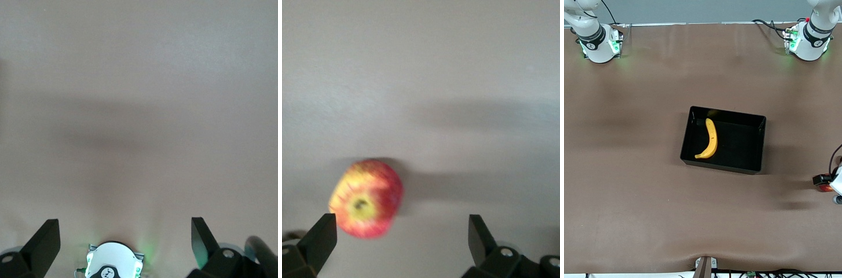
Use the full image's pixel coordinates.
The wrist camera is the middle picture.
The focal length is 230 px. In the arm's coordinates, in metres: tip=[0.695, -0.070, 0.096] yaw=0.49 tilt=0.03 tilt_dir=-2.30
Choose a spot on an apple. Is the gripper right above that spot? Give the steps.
Apple: at (367, 198)
Where the gripper would land: (410, 186)
Gap right in the picture ≈ -0.034 m
Gap up in the picture ≈ 0.008 m, after correcting for the viewing angle (in raw pixels, the point is below the landing spot)
Picture right, in the arm's axes = (cos(yaw), sin(yaw)) = (cos(0.49), sin(0.49)) = (0.882, 0.471)
Picture up, in the arm's axes = (-sin(yaw), cos(yaw)) = (-0.471, 0.882)
Move = gap right * picture right + gap up * picture up = -0.034 * (0.882, 0.471) + 0.008 * (-0.471, 0.882) = (-0.034, -0.009) m
New position = tip + move = (0.695, -0.070) + (-0.034, -0.009) = (0.661, -0.079) m
Length of the move = sqrt((-0.034)^2 + (-0.009)^2) = 0.035 m
Lined up (within 0.02 m)? 0.035 >= 0.02, so no
